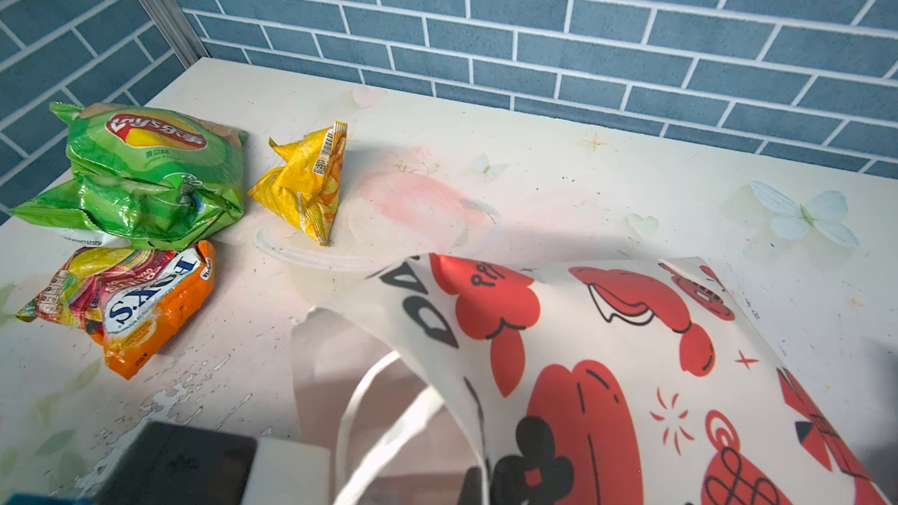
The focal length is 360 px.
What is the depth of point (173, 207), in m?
0.33
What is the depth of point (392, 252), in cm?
38.3
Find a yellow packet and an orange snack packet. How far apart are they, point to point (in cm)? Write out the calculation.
Yellow packet: pixel (298, 189), depth ≈ 36.0 cm
Orange snack packet: pixel (130, 296), depth ≈ 29.8 cm
Gap across the image ≈ 14.7 cm
Depth gap = 36.0 - 29.8 = 6.2 cm
Distance = √(gap across the image² + depth gap²) = √(14.7² + 6.2²) = 16.0 cm
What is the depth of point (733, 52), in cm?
39.6
